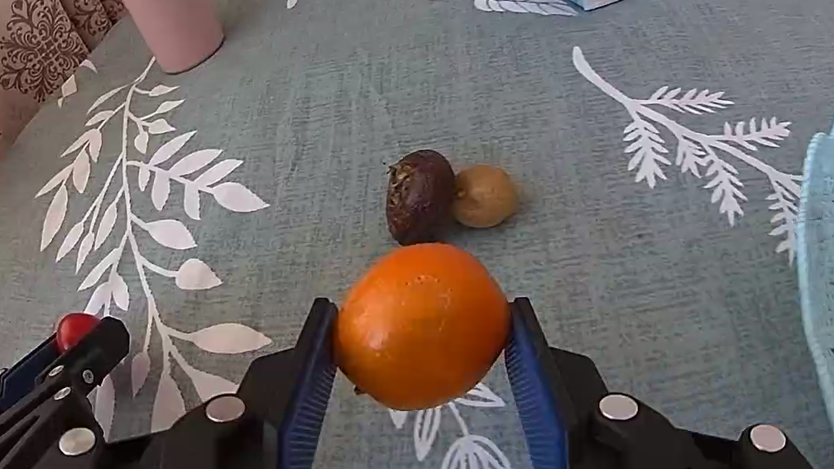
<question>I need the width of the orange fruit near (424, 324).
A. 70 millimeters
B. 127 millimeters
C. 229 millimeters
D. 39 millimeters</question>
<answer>D</answer>
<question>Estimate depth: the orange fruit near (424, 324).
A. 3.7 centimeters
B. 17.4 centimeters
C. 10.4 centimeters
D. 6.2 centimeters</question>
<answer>C</answer>
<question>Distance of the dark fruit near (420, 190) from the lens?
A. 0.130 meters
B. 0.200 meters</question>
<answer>B</answer>
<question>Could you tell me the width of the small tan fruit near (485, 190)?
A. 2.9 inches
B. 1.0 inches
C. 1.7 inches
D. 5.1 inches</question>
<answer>B</answer>
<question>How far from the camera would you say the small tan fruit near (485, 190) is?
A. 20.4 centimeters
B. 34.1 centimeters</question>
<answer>A</answer>
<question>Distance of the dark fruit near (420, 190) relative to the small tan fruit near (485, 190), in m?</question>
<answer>0.026 meters</answer>
